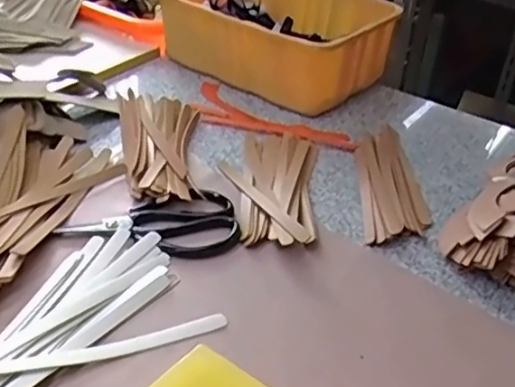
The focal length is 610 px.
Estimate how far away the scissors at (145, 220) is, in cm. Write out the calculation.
Edge pixels: (53, 235), (225, 196)
Actual span parallel to the image plane ≈ 17.2 cm
Span in the image = sqrt((225 - 53)^2 + (235 - 196)^2) = 176 px
Distance from the camera = focal length * actual span / span in the image = 610 * 17.2 / 176 = 59.6 cm
